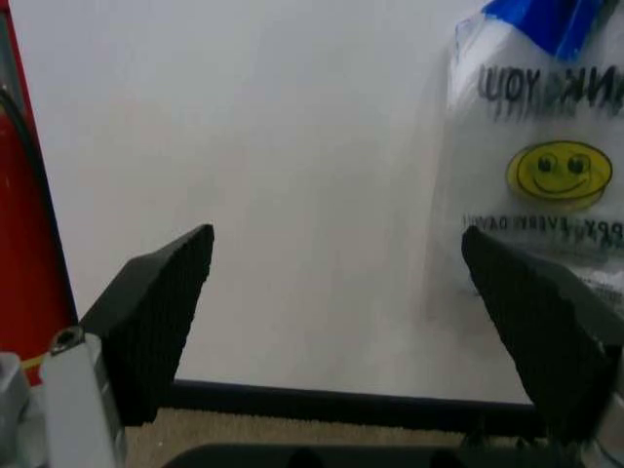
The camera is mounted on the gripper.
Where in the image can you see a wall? (292, 194)
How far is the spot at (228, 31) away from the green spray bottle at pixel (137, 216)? I can't tell, because I don't see any green spray bottle.
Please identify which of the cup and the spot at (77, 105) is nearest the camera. I can't tell, because I don't see any cup.
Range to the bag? 427mm
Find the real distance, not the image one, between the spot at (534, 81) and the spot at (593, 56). 65mm
